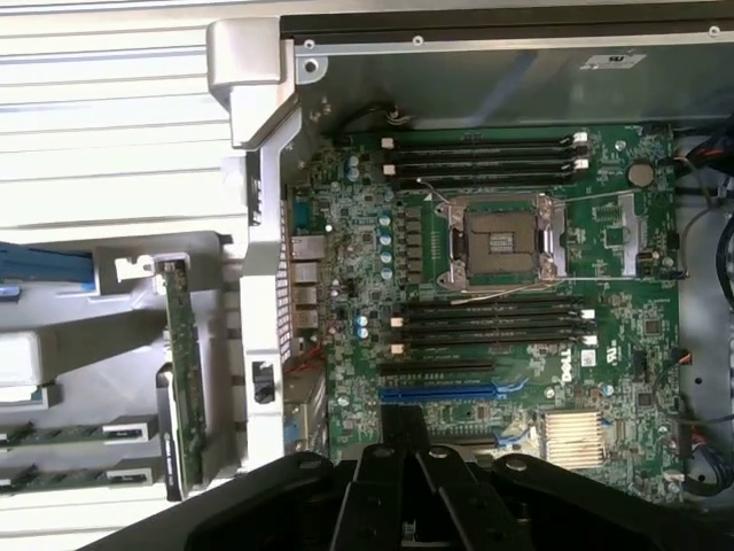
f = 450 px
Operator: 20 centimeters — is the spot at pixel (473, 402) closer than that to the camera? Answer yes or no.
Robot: No.
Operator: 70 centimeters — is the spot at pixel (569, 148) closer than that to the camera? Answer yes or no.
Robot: Yes.
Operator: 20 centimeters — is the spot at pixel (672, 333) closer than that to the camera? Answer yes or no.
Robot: No.
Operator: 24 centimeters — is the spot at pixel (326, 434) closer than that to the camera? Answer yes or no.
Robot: No.
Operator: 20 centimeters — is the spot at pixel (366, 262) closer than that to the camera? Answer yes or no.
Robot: No.
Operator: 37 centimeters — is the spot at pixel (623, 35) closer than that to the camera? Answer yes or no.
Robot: Yes.
